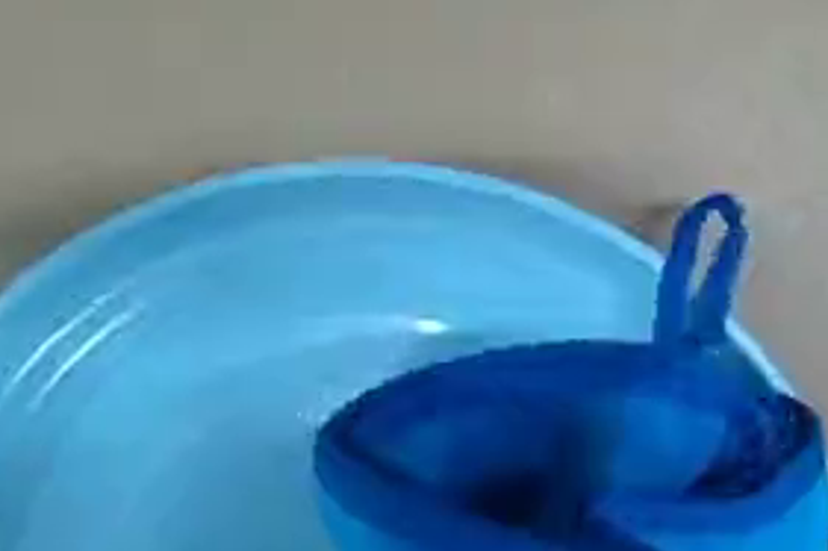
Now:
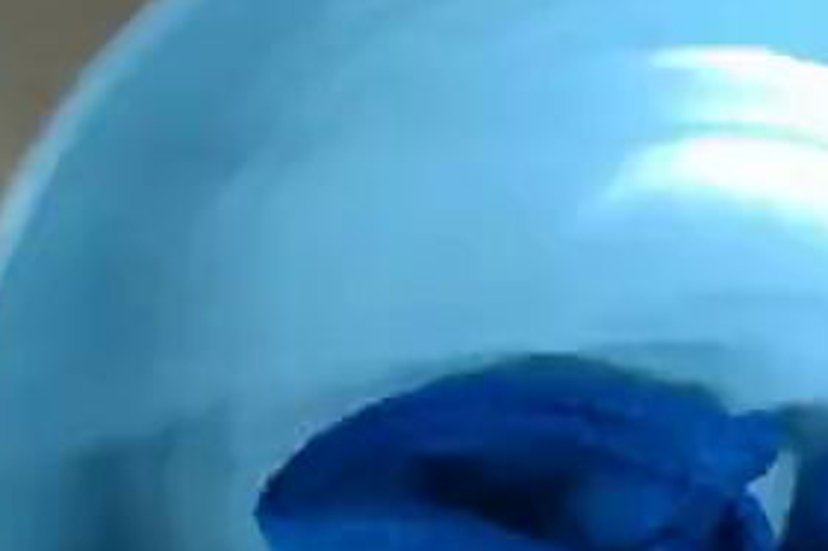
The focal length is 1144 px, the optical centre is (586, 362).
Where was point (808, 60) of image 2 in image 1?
[418, 310]
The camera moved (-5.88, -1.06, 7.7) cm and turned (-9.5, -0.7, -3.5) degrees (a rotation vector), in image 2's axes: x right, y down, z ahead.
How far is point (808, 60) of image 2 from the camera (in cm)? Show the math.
Same point in image 1: (418, 310)
Lens distortion: small
Without the rotation = (418, 310) rotated by (9.5, 0.7, 3.5) degrees = (438, 107)
Disparity in x = 438 - 808 = -370 px
Pixels from centre = 438 - 586 = -148 px
Depth = (focal length · move right - pixels from centre · move ahead) / disparity = (1144 · (-5.88) - (-148) · 7.7) / (-370) = (-6726.72 - (-1139.6)) / (-370) = -5587.12 / (-370) = 15.1 cm
